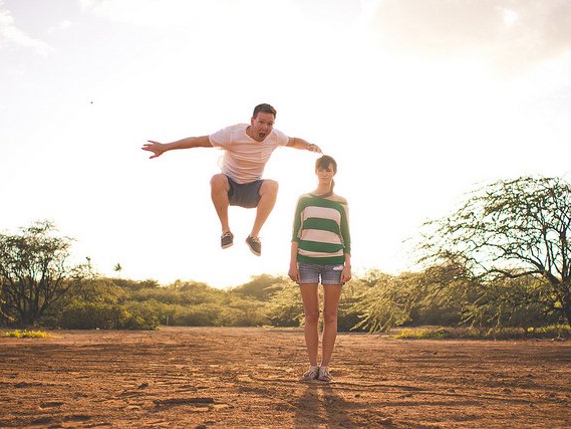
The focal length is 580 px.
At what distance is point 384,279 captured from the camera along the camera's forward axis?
1620cm

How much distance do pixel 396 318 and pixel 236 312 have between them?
1293 centimetres

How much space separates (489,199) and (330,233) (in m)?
10.0

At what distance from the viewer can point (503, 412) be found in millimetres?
3980

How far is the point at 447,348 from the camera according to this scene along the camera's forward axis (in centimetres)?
1109

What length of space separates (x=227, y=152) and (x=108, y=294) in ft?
62.7

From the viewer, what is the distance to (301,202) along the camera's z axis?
5.97 metres

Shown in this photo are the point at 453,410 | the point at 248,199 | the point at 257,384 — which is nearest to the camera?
the point at 453,410

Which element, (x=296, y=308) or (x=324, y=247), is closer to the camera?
(x=324, y=247)

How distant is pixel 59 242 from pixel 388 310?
15841mm

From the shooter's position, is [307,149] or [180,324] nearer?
[307,149]

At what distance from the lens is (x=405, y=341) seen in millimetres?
14246

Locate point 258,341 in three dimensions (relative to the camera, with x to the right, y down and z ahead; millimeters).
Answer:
(-619, 2885, 13189)

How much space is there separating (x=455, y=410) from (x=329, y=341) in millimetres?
1958

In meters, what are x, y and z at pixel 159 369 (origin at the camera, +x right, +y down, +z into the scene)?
(-1.43, 1.75, 6.54)

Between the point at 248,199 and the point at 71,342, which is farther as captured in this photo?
the point at 71,342

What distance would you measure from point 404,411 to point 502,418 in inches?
24.8

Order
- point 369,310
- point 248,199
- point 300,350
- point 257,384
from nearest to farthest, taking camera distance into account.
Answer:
1. point 257,384
2. point 248,199
3. point 300,350
4. point 369,310

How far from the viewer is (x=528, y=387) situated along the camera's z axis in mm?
5260

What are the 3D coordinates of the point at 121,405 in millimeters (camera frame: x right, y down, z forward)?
(-1157, 1348, 4077)

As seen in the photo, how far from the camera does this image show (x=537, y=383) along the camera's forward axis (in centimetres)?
554

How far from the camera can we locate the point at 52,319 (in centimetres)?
2357

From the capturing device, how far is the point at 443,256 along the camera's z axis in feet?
48.1
